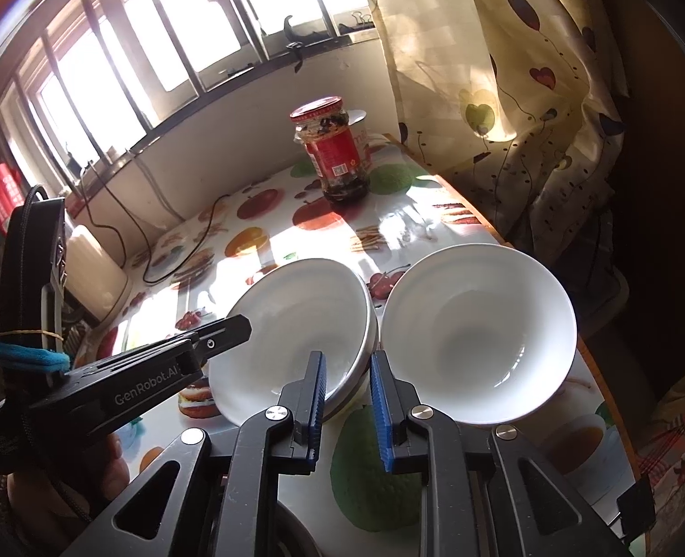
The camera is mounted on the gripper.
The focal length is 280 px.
Operator: Which object has the greater depth, the curtain at pixel (502, 95) or the spot at (469, 447)?
Robot: the curtain at pixel (502, 95)
Operator: The spot at (394, 231) or the spot at (363, 513), which one's closer?
Robot: the spot at (363, 513)
Operator: Tell me if the red-labelled jar at pixel (336, 158) is beyond 50cm from the camera.
Robot: no
Operator: From this vantage point, how far off is the spot at (222, 92)?
Robot: 40.6cm
Operator: Is the spot at (500, 77) less than 54cm away from where the picture was taken?
Robot: yes
Operator: the depth at the spot at (330, 236)?
Robot: 31.8cm
Operator: Tell me the distance between the camera and the spot at (329, 461).
Robot: 15.8cm
Operator: What is the true 3D distance from the red-labelled jar at pixel (336, 158) to the curtain at pixel (502, 95)?
Robot: 28.8cm
